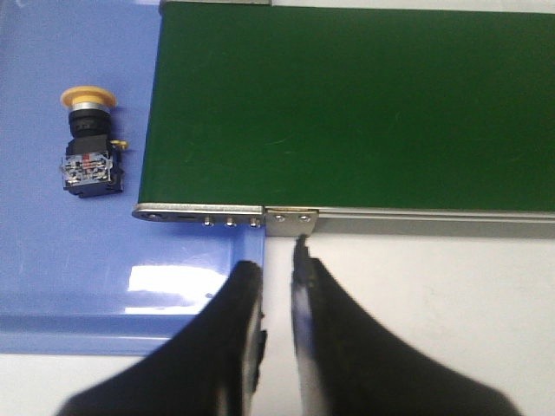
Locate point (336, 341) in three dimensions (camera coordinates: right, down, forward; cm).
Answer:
(1.0, 2.6, 7.3)

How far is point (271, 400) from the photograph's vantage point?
28.9 cm

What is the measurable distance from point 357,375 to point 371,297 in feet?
0.855

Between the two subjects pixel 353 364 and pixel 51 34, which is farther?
pixel 51 34

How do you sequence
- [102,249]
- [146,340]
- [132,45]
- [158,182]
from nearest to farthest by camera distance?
[158,182] → [146,340] → [102,249] → [132,45]

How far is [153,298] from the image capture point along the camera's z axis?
0.304 m

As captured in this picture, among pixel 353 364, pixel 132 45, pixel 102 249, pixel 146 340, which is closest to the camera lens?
pixel 353 364

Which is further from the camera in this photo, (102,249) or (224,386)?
(102,249)

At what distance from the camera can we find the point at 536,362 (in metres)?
0.300

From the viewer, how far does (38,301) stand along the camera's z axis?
30.2 centimetres

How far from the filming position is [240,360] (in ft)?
0.268

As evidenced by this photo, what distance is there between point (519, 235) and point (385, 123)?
146 mm

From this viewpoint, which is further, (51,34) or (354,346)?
(51,34)

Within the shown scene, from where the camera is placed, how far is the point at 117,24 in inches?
14.83

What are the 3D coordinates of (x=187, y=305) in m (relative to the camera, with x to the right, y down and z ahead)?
(-0.064, 0.083, 0.303)

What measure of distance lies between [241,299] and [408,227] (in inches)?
9.11

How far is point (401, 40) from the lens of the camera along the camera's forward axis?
299 mm

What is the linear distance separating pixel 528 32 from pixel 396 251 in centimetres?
18.1

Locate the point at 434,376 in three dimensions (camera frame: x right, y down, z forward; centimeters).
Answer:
(2.3, 2.8, 6.4)

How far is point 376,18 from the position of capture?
0.999 feet

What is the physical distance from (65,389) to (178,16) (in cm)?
26.5

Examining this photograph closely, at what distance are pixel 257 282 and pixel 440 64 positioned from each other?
247 millimetres

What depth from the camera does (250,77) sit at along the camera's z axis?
288 mm
